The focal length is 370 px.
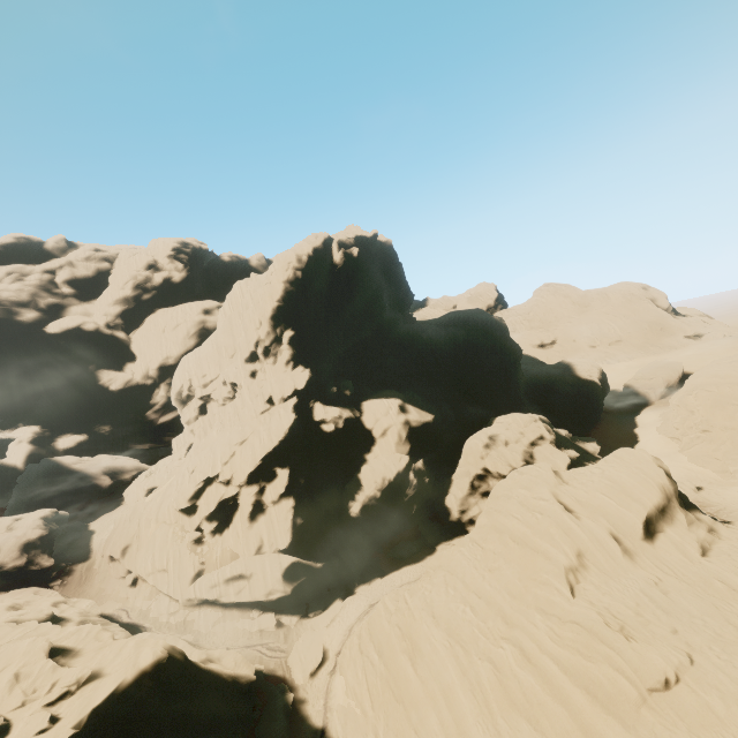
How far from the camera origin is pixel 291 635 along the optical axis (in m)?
36.3

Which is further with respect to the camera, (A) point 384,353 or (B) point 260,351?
(A) point 384,353

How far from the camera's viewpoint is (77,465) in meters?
71.7

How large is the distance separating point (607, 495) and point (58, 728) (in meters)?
33.5

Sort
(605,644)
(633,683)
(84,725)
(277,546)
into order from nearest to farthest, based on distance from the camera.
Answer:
(633,683) < (605,644) < (84,725) < (277,546)

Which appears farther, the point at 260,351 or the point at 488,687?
the point at 260,351

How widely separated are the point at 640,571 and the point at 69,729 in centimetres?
3082

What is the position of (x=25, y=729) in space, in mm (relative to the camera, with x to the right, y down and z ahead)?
(-16313, 17136, 17547)

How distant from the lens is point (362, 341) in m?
59.7

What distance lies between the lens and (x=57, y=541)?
55375mm

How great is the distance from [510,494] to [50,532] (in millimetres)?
60762

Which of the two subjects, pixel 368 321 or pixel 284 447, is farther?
pixel 368 321

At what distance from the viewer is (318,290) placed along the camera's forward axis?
174 ft

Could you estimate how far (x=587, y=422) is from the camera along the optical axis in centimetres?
6456

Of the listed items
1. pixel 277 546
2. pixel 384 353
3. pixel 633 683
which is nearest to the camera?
pixel 633 683

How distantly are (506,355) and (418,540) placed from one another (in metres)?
33.9

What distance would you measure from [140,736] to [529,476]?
29.1 m

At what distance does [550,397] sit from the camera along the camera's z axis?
2685 inches

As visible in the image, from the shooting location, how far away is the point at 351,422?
48344 millimetres

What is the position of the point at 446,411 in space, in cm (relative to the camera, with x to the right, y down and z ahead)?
(1161, 628, 5506)

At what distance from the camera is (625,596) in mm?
19625

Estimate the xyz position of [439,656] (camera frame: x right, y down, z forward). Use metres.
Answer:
(4.03, 16.34, 20.95)

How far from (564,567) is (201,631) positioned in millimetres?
36207
